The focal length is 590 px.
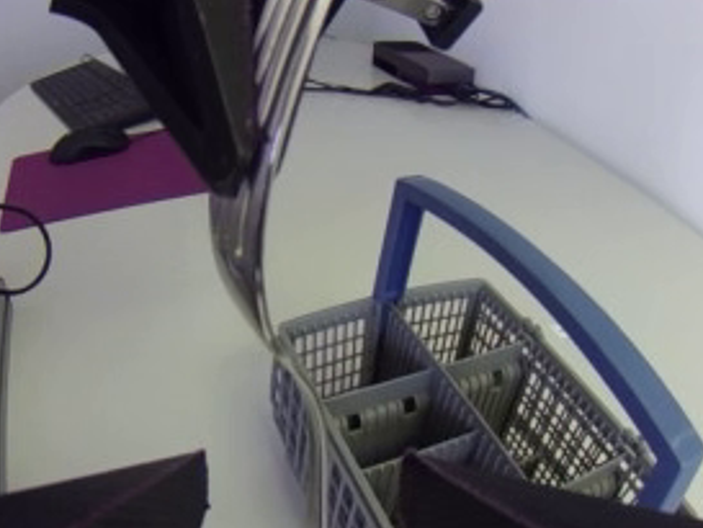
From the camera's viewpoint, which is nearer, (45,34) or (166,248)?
(166,248)

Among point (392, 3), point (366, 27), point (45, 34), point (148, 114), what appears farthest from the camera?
point (45, 34)

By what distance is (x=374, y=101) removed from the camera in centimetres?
107.5

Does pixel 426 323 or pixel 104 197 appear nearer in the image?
pixel 426 323

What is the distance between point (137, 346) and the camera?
487mm

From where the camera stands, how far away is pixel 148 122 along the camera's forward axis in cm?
93.1

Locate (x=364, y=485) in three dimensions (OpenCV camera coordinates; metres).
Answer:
(0.007, 0.101, 0.256)

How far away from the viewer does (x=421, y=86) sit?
1.129 m

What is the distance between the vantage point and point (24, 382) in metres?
0.437

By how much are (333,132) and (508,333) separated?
2.031 feet

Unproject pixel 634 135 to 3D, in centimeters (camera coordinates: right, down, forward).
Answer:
(45.5, -21.3, 85.0)

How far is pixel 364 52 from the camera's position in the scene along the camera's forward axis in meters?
1.409

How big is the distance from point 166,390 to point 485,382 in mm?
253

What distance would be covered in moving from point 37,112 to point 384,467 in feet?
3.419

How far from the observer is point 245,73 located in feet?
0.285

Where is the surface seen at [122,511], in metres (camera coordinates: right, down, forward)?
(-0.034, 0.036, 0.077)

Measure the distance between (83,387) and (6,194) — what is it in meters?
0.428

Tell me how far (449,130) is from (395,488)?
781 mm

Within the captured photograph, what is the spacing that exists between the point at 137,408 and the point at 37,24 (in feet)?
8.096

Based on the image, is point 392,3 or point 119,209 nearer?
point 392,3

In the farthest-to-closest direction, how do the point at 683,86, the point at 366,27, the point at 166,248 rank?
the point at 366,27, the point at 683,86, the point at 166,248

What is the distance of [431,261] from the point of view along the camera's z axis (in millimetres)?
630

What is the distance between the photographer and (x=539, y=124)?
105.3 centimetres
